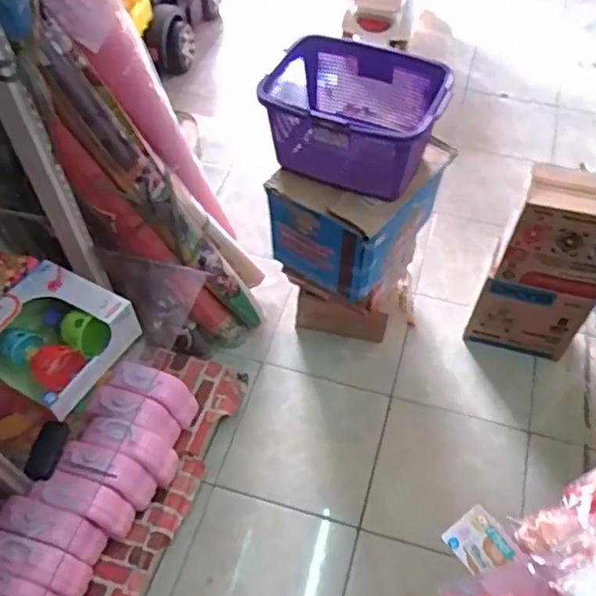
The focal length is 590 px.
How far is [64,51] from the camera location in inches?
42.76

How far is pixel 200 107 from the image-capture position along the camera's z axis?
2.632 meters

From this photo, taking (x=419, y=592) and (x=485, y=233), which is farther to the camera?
(x=485, y=233)

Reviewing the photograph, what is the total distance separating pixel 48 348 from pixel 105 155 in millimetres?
416

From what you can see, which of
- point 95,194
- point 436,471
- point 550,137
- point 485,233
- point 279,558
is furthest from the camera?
point 550,137

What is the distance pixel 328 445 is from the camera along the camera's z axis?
1.574 m

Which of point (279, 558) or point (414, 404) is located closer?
point (279, 558)

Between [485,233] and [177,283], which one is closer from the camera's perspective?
[177,283]

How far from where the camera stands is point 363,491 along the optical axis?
150.0 centimetres

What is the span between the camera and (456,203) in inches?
80.95

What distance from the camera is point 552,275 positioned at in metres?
1.451

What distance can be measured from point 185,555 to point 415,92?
3.990ft

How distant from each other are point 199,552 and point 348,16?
1918mm

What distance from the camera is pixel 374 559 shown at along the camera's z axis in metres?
1.385

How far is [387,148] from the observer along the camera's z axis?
3.982 feet

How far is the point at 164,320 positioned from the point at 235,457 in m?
0.411

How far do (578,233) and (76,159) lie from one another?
1.105 m

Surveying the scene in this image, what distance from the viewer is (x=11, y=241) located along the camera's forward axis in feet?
4.552

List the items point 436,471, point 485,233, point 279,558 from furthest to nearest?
1. point 485,233
2. point 436,471
3. point 279,558

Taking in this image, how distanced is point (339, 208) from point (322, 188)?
0.285ft

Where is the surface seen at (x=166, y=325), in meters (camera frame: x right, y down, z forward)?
(-0.354, 0.076, 1.595)

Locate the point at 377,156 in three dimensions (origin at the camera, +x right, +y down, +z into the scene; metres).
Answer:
(0.168, -0.295, 1.243)

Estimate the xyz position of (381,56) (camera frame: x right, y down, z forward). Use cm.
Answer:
(18.9, -54.3, 134.9)
